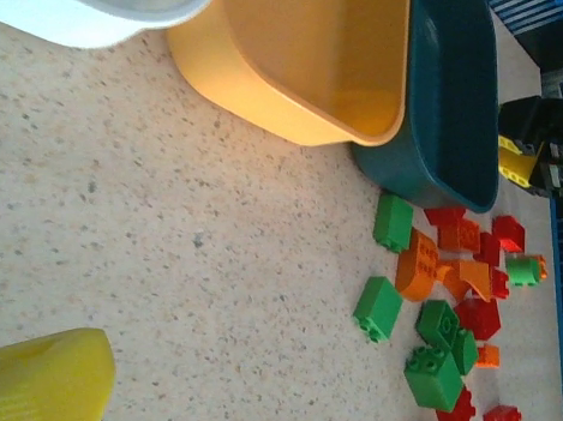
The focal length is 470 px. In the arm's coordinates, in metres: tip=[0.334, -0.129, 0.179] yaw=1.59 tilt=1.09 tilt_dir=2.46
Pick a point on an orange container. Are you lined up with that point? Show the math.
Orange container: at (295, 47)
Spot straight below the gripper: (36, 329)
Error right in the picture ~ 0.136 m
Error up in the picture ~ 0.195 m
Picture right, in the arm's axes = (cos(yaw), sin(yaw)) = (cos(1.59), sin(1.59)) = (-0.019, 1.000)
Picture up, in the arm's axes = (-sin(yaw), cos(yaw)) = (-1.000, -0.019)
Move = error right * picture right + error up * picture up = 0.136 * (-0.019, 1.000) + 0.195 * (-1.000, -0.019) = (-0.198, 0.132) m
Goal = tip + move = (0.334, -0.129) + (-0.198, 0.132) = (0.136, 0.003) m
Distance to move = sqrt((-0.198)**2 + 0.132**2) = 0.238 m
Lined up (within 0.02 m)? 0.238 >= 0.02, so no
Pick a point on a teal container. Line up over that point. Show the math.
Teal container: at (453, 115)
Spot straight below the gripper: (36, 329)
Error right in the picture ~ 0.342 m
Error up in the picture ~ 0.205 m
Picture right, in the arm's axes = (cos(yaw), sin(yaw)) = (cos(1.59), sin(1.59)) = (-0.019, 1.000)
Picture up, in the arm's axes = (-sin(yaw), cos(yaw)) = (-1.000, -0.019)
Move = error right * picture right + error up * picture up = 0.342 * (-0.019, 1.000) + 0.205 * (-1.000, -0.019) = (-0.211, 0.338) m
Goal = tip + move = (0.334, -0.129) + (-0.211, 0.338) = (0.123, 0.209) m
Distance to move = sqrt((-0.211)**2 + 0.338**2) = 0.398 m
Lined up before moving (within 0.02 m)? 0.398 >= 0.02, so no
